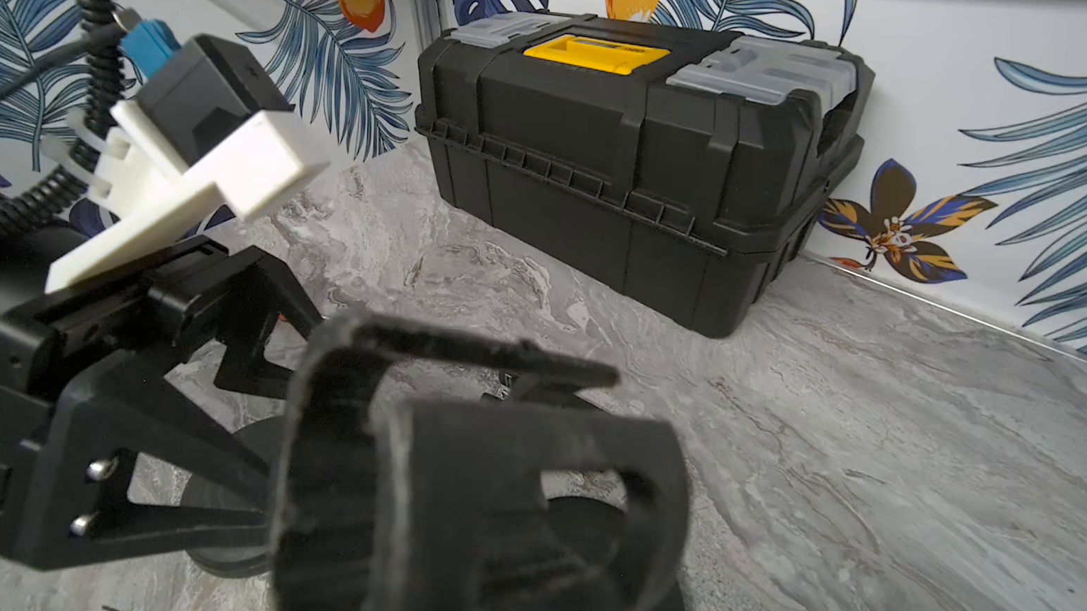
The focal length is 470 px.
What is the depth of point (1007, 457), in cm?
32.2
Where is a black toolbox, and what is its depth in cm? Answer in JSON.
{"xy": [658, 150], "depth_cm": 35.8}
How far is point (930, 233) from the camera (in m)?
0.435
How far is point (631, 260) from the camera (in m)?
0.432
